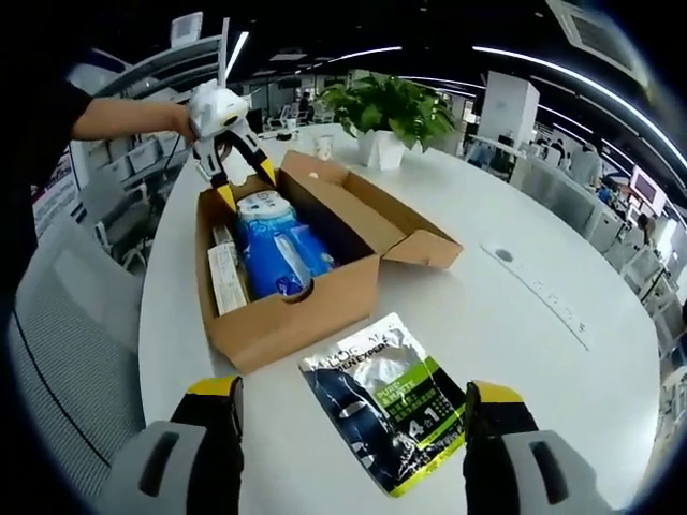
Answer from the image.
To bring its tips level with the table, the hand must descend 3.2 inches.
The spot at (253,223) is 2.3 inches above the table.
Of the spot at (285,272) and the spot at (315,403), the spot at (285,272) is higher.
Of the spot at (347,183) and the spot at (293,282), the spot at (293,282) is higher.
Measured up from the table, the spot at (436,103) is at 9.4 inches.
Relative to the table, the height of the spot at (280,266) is 2.4 inches.
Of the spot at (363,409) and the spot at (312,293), the spot at (363,409) is lower.
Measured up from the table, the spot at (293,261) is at 2.4 inches.
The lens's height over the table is 8.3 inches.
